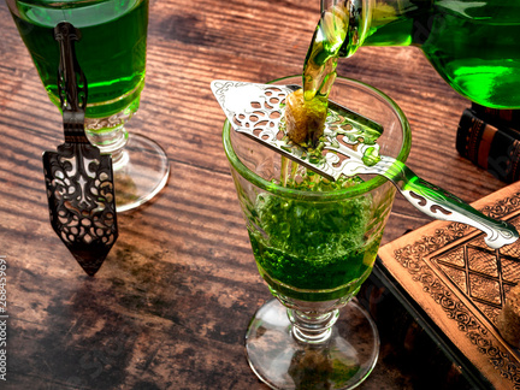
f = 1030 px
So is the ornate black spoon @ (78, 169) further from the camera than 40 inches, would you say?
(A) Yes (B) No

(B)

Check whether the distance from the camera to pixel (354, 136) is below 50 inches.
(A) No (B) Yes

(B)

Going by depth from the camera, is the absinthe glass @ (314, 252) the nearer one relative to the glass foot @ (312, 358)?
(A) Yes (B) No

(A)

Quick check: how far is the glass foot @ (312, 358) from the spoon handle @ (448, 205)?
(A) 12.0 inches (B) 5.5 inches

(B)

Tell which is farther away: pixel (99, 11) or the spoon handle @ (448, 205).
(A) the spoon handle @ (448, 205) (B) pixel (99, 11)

(B)

